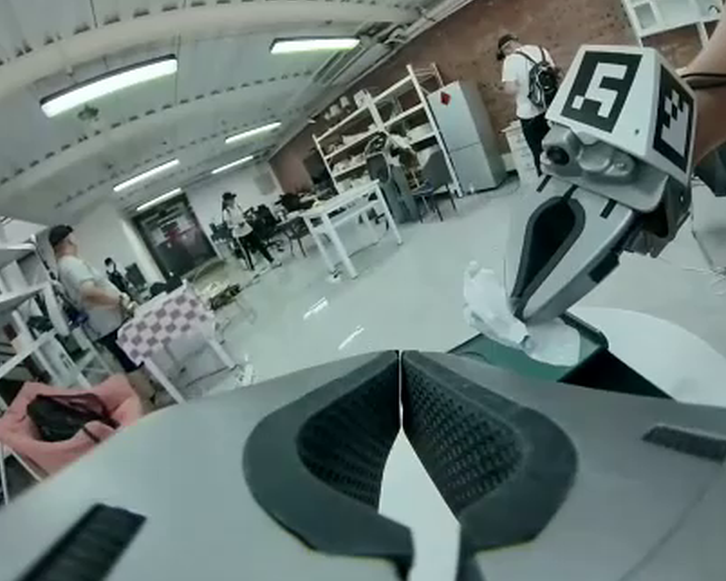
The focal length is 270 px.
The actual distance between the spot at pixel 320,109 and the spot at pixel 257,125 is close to 1.363 metres.
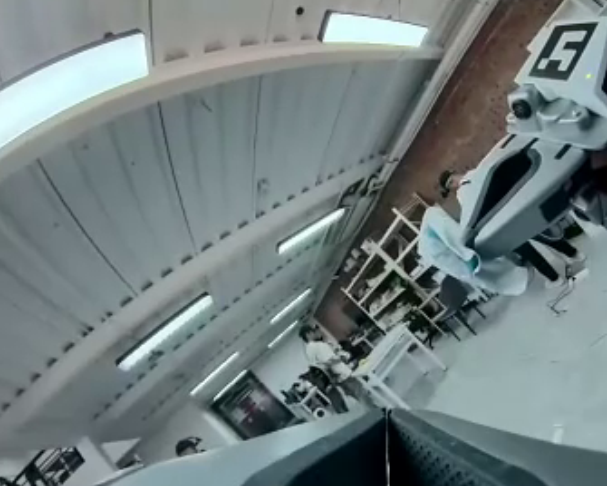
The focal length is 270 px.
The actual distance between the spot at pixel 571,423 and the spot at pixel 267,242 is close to 3.782 metres.
